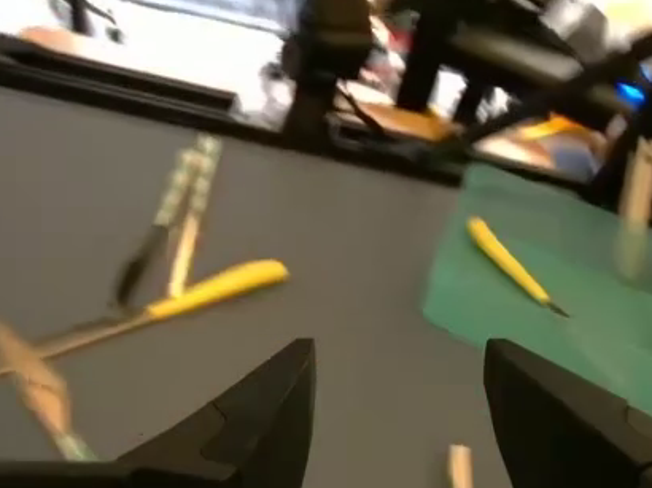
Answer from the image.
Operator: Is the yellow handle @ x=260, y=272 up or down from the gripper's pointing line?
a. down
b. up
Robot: a. down
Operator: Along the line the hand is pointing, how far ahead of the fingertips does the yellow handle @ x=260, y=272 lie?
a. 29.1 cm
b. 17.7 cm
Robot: a. 29.1 cm
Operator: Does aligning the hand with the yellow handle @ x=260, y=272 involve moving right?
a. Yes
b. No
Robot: b. No
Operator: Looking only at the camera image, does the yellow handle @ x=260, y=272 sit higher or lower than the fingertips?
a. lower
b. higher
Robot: b. higher
